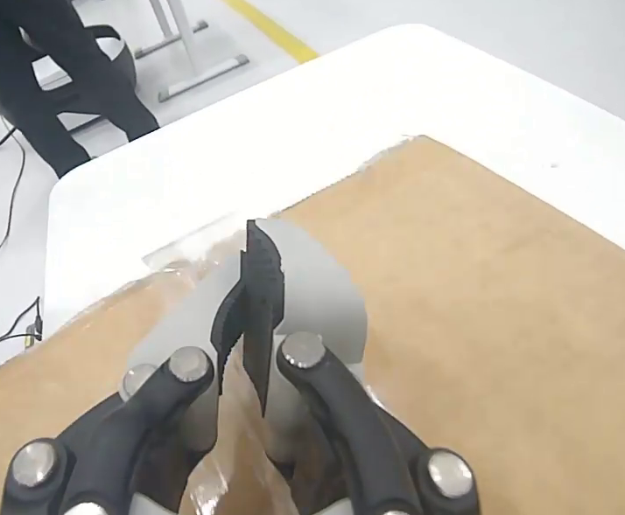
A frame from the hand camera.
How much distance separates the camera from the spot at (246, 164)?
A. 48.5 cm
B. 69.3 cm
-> A
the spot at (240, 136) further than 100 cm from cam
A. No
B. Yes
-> A
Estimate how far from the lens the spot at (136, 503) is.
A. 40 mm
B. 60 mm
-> B
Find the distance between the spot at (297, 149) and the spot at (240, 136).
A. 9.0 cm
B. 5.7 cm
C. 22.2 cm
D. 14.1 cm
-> A
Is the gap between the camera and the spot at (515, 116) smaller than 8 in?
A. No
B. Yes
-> A
